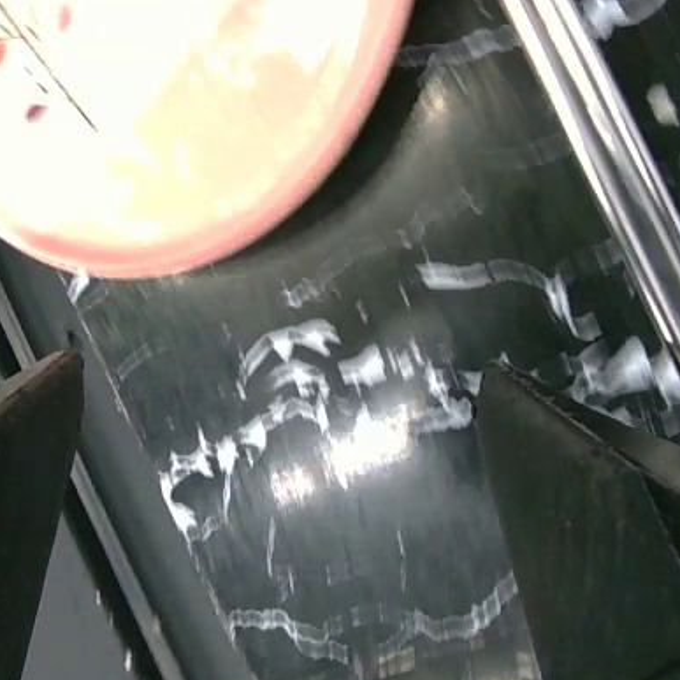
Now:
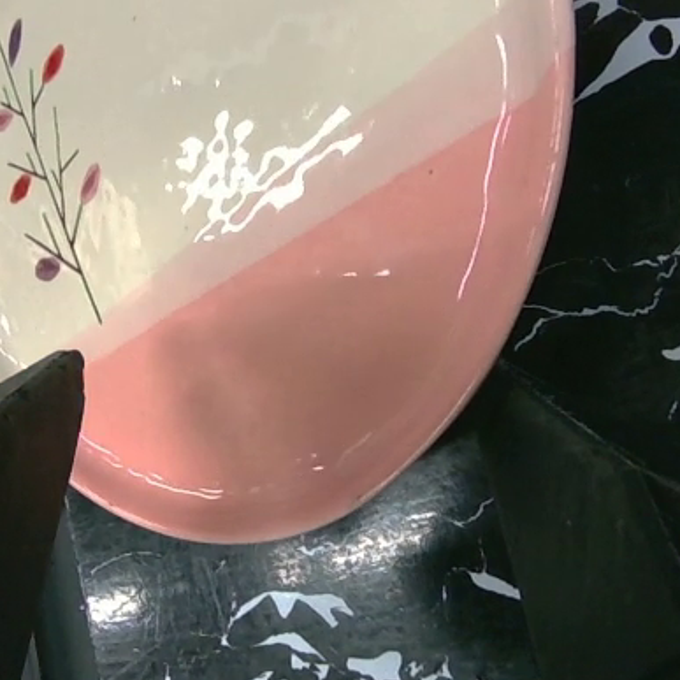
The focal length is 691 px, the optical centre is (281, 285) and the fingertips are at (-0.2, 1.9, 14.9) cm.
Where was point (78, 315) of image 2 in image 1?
[74, 135]
